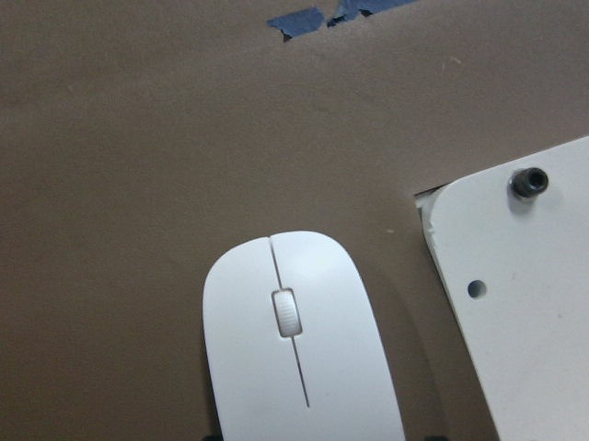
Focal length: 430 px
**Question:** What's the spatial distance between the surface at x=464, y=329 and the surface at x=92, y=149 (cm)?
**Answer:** 15.3 cm

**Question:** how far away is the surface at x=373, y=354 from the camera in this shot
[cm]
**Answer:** 13.9 cm

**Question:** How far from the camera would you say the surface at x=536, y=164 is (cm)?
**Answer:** 16.0 cm

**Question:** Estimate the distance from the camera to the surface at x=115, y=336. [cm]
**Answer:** 15.8 cm

